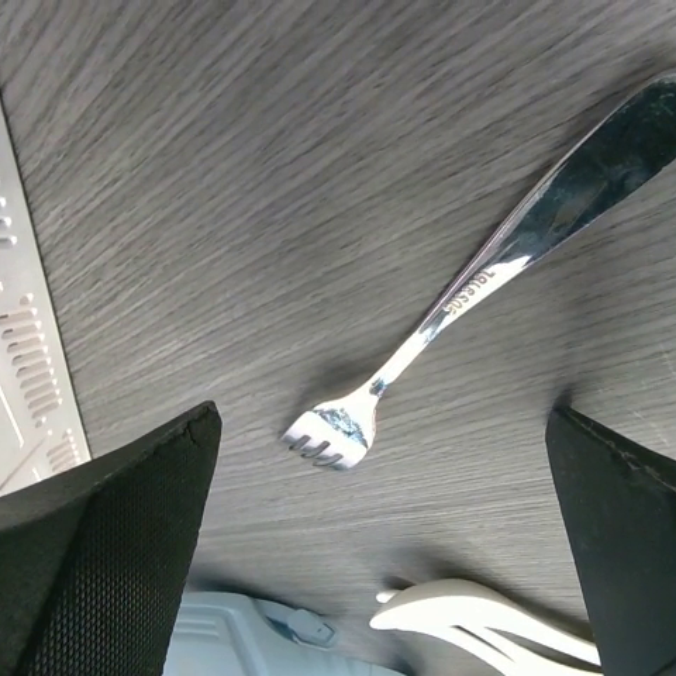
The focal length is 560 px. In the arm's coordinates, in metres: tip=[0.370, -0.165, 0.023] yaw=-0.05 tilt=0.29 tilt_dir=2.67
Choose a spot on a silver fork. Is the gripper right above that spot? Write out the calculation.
Silver fork: at (647, 133)
Spot straight below the gripper: (399, 382)
Gap right in the image ≈ 0.043 m
Gap up in the image ≈ 0.080 m
Image right, in the arm's axes = (cos(yaw), sin(yaw)) = (cos(-0.05), sin(-0.05)) = (0.999, -0.050)
Image up, in the arm's axes = (-sin(yaw), cos(yaw)) = (0.050, 0.999)
Move = gap right * image right + gap up * image up = 0.043 * (0.999, -0.050) + 0.080 * (0.050, 0.999) = (0.047, 0.078) m
Target = tip + move = (0.370, -0.165) + (0.047, 0.078) = (0.417, -0.087) m
Length of the move = sqrt(0.047^2 + 0.078^2) = 0.091 m
Lined up (within 0.02 m)? 0.091 >= 0.02, so no
